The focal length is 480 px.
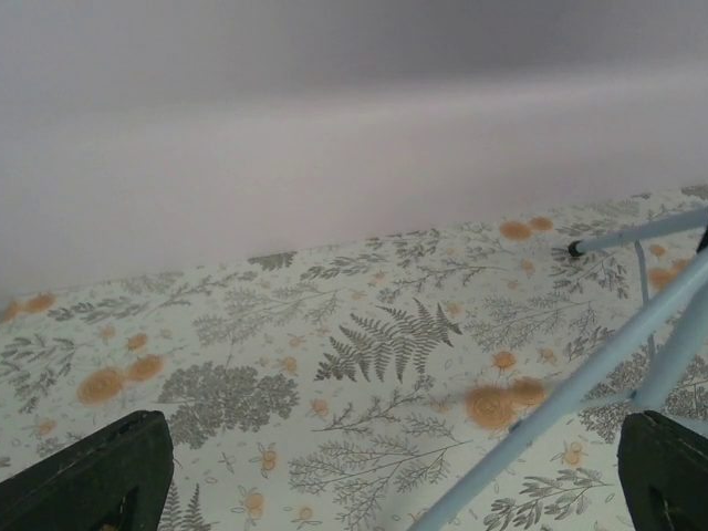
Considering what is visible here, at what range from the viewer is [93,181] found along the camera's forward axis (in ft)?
1.626

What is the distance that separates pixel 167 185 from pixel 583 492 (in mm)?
481

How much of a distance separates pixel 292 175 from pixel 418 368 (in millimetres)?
248

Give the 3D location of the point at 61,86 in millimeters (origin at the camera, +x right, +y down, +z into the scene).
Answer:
(-255, -156, 433)

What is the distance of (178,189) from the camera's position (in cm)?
51.8

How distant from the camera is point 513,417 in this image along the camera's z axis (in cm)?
41.5

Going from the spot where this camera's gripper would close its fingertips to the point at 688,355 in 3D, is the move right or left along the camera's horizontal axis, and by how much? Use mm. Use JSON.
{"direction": "right", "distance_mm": 224}

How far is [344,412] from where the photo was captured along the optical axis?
431 mm

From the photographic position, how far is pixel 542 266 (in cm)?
55.5

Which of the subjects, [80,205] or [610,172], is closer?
[80,205]

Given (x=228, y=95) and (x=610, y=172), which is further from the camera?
(x=610, y=172)

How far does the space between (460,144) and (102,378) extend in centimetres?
44.7

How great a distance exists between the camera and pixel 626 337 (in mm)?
252

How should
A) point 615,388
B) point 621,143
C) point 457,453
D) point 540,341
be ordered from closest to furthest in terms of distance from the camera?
point 457,453 → point 615,388 → point 540,341 → point 621,143

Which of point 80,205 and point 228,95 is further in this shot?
point 80,205

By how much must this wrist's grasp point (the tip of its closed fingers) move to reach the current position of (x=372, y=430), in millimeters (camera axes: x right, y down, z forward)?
(8, 109, 321)

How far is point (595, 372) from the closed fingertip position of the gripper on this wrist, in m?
0.205

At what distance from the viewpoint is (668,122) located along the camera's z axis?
1.898 ft

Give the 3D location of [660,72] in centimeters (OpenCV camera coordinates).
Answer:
(35.8, -22.5, 52.9)

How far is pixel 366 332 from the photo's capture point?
0.497 metres

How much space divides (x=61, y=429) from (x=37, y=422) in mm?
26

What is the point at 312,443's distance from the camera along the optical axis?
0.411 metres

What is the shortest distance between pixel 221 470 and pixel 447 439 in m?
0.189

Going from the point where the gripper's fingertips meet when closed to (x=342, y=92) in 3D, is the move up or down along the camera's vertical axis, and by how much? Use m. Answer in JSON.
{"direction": "up", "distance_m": 0.207}

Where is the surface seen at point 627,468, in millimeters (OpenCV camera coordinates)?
(53, 39, 88)

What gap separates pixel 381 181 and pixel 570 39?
0.825ft

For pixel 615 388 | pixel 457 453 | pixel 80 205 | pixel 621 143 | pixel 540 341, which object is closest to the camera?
pixel 457 453
